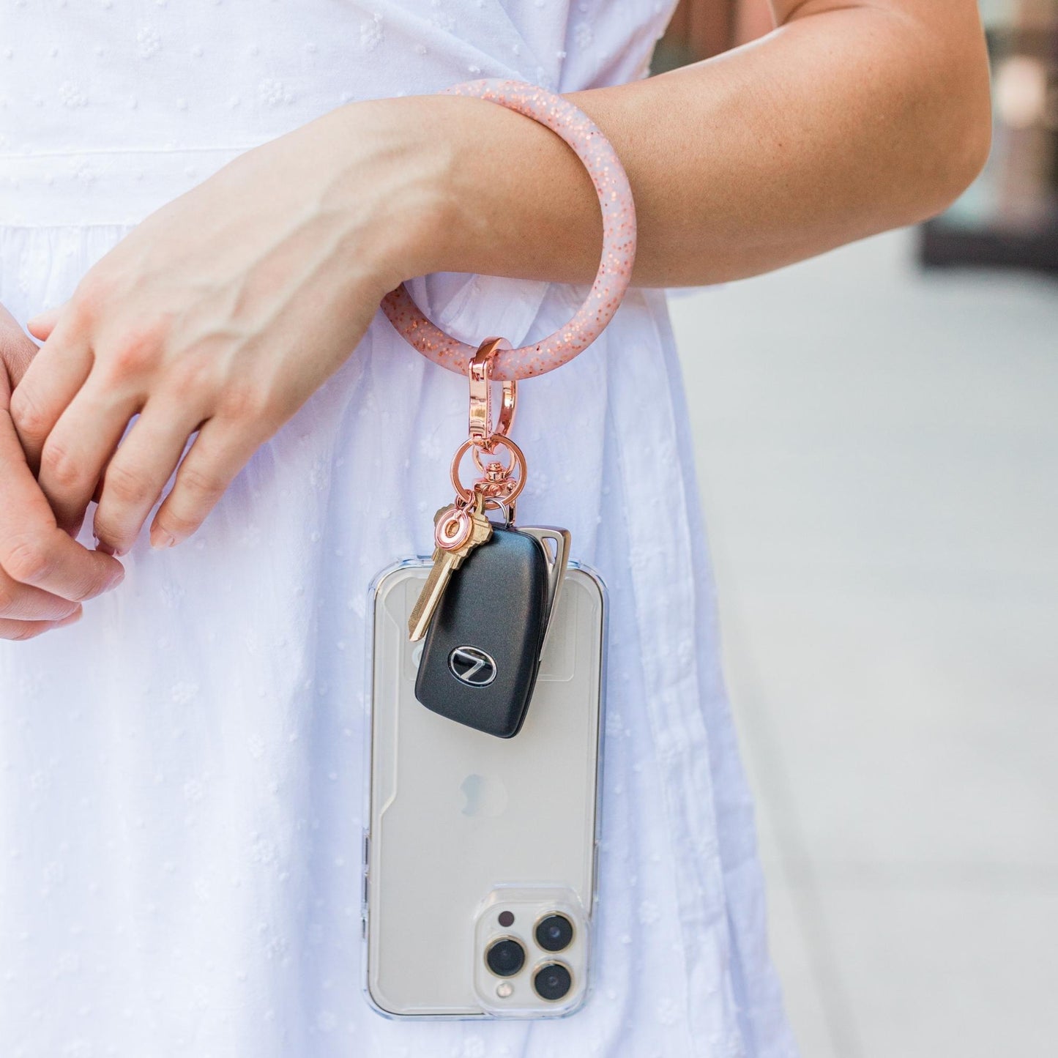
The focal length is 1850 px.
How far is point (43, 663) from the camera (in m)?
0.65
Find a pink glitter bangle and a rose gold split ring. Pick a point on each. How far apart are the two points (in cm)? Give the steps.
Pink glitter bangle: at (611, 244), depth ≈ 59.0 cm
Rose gold split ring: at (492, 480), depth ≈ 61.5 cm
Gap in the image plane ≈ 8.4 cm
Depth gap = 61.5 - 59.0 = 2.5 cm
Straight-line distance = sqrt(gap in the image plane^2 + depth gap^2) = sqrt(8.4^2 + 2.5^2) = 8.8 cm
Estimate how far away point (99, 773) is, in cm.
65.5
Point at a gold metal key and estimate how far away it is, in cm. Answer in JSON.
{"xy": [449, 556], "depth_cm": 59.9}
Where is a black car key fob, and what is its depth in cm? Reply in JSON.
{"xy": [489, 634], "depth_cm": 60.6}
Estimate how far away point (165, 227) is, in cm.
58.7
